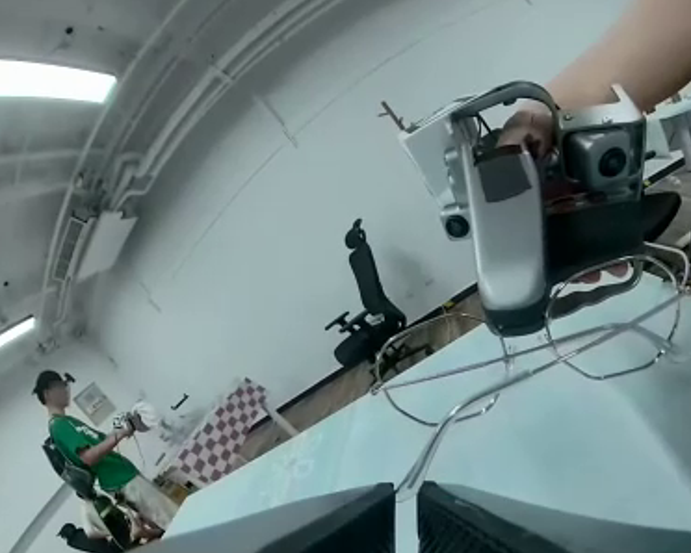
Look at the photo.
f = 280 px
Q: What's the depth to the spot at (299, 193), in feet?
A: about 9.2 ft
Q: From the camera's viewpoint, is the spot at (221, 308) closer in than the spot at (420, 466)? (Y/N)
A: N
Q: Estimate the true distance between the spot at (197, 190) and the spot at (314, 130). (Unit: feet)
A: about 4.5 ft
